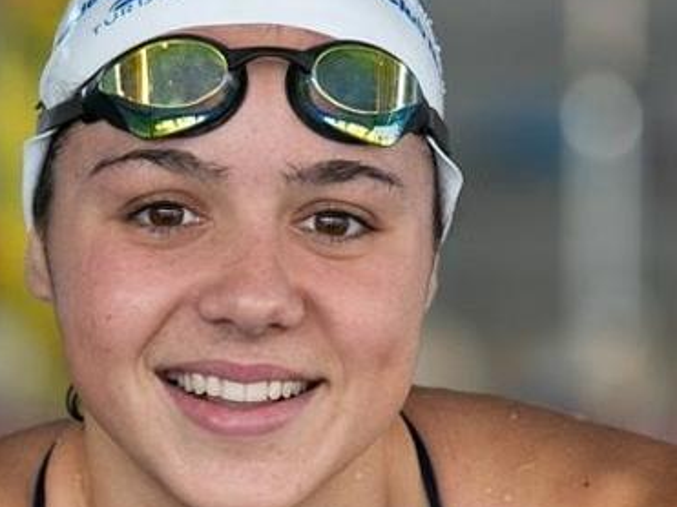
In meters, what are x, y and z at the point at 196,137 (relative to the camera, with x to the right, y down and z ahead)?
(-0.15, -0.12, 3.24)

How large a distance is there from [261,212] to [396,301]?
0.17 meters

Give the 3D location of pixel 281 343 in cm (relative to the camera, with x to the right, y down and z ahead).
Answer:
(-6, 9, 321)

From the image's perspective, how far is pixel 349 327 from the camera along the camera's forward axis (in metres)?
3.24

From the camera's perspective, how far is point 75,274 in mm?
3293

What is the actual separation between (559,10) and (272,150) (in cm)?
2221

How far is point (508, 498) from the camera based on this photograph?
12.4 ft

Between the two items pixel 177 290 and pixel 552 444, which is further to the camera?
pixel 552 444

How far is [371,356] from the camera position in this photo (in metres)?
3.27

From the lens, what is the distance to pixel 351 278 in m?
3.25

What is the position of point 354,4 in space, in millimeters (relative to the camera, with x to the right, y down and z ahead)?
(18, -277, 3536)

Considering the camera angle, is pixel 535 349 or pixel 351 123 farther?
pixel 535 349

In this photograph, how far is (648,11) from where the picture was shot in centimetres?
2524

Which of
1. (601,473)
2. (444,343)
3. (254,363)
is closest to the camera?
(254,363)

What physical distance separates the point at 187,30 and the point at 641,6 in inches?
866

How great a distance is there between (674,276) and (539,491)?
21.2 meters

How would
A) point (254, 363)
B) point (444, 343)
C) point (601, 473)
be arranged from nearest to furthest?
point (254, 363) → point (601, 473) → point (444, 343)

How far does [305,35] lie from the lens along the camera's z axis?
3461 mm

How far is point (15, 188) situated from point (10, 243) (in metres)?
0.46

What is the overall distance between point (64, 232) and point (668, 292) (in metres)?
21.7

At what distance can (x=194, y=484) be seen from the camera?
3298 millimetres

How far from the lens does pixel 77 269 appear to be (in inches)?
130
